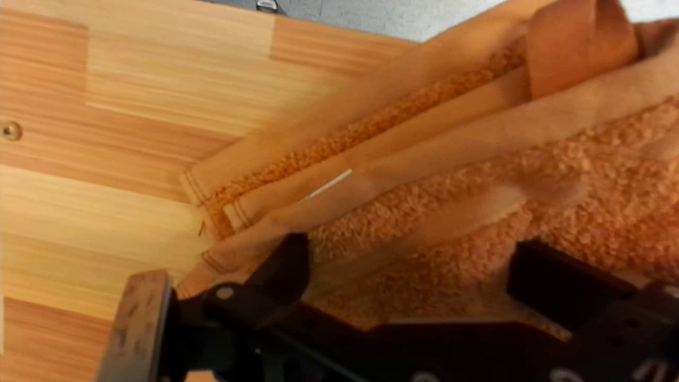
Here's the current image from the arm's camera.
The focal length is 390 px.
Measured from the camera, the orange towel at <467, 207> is 126 mm away.
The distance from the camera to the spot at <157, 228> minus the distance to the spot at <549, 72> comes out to 46 mm.
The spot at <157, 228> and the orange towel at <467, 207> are 123 mm apart.
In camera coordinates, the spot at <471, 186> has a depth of 124 mm.
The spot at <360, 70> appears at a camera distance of 143 mm.
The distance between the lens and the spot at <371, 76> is 136 mm.
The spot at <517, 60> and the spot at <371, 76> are 48 mm apart.
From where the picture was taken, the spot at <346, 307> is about 147 mm away.
